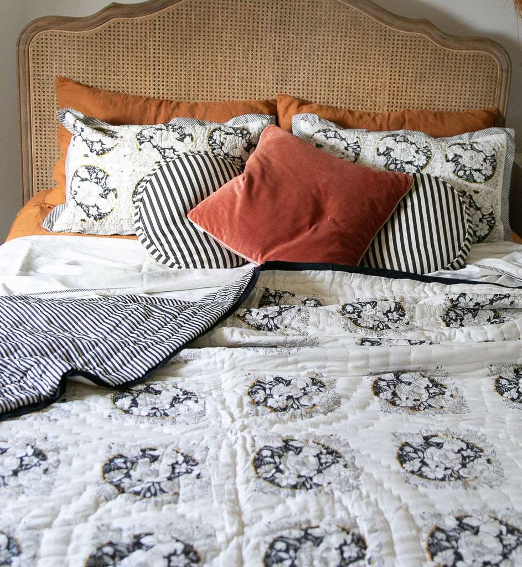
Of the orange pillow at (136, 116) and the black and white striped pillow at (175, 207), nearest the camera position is the black and white striped pillow.
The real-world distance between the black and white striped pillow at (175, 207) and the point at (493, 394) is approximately 1.08 m.
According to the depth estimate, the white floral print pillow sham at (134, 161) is 2.60 m from the camera.
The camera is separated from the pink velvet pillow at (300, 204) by 2.40 m.
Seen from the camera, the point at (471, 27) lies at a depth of 3.20 m.
